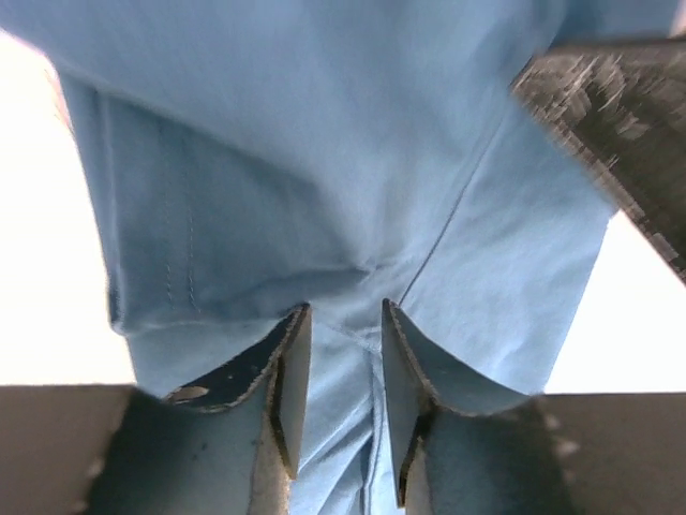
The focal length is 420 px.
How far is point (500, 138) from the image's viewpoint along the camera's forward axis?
159mm

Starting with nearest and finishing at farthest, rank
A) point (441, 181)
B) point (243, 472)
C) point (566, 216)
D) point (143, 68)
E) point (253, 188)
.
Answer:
point (243, 472), point (143, 68), point (253, 188), point (441, 181), point (566, 216)

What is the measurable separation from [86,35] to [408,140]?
93 mm

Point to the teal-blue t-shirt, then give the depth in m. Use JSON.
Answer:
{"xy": [321, 162], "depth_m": 0.130}

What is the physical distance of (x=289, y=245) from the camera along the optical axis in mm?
140

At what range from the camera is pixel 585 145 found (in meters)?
0.122

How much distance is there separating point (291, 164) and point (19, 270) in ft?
0.259

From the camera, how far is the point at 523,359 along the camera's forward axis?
0.227 m

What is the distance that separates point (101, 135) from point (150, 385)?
8.1 cm

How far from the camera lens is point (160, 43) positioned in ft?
0.328

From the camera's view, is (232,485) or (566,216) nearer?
(232,485)

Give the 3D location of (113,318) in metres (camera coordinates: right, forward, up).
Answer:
(-0.071, 0.125, -0.018)

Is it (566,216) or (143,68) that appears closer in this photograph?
(143,68)

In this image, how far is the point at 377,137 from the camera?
0.444 feet

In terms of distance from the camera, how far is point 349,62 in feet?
0.400

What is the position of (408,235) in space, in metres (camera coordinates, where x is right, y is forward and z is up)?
(0.023, 0.159, 0.009)

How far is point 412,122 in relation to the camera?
0.139 m

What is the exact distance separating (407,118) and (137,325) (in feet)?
0.351
